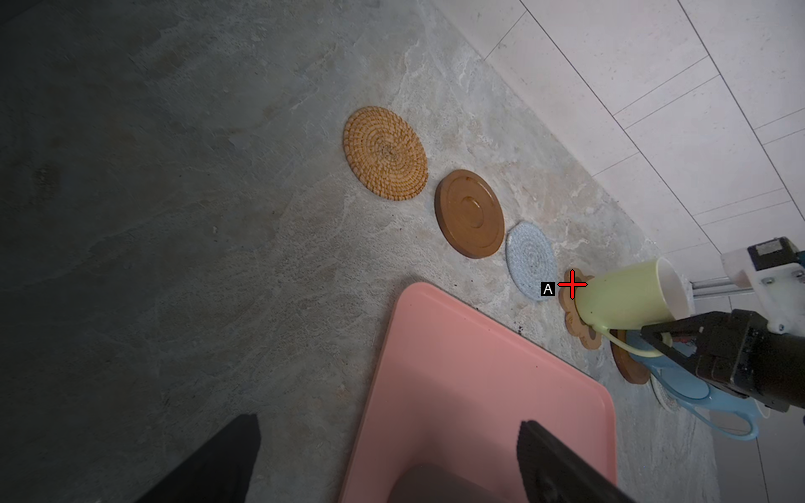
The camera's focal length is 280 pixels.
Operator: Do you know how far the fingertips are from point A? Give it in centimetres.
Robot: Around 44.5 cm
